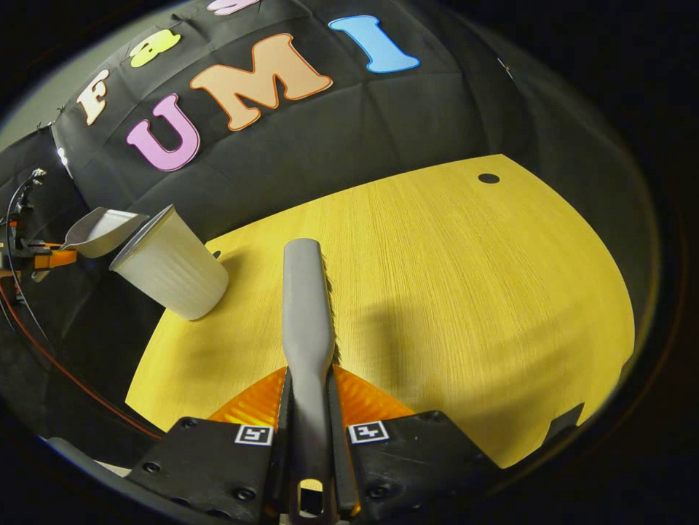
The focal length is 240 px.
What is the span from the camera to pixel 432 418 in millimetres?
69

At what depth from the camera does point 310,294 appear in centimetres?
14.2

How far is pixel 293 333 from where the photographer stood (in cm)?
12.1

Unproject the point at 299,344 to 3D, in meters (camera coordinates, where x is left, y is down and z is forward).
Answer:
(0.026, 0.050, 0.117)

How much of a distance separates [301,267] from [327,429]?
0.115 meters

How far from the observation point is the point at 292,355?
0.112 m

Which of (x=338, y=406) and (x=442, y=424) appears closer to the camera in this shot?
(x=442, y=424)

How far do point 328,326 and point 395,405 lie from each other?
0.064m

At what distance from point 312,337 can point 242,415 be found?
6.1 centimetres

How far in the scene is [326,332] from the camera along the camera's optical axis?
0.125m

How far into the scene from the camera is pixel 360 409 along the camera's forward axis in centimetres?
8.7

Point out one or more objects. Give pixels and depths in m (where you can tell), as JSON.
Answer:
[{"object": "garbage bin", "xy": [172, 266]}, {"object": "broom", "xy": [306, 306], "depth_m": 0.135}, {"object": "dustpan", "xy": [99, 230]}, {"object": "red cable", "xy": [84, 386]}, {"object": "black cloth wall", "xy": [349, 131]}, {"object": "counter", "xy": [460, 292]}]

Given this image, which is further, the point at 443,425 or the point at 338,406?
the point at 338,406

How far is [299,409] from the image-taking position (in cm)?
9.0

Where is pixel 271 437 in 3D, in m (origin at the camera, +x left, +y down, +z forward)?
(0.024, 0.071, 0.058)

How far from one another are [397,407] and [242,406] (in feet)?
0.236

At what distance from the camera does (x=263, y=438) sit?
56mm
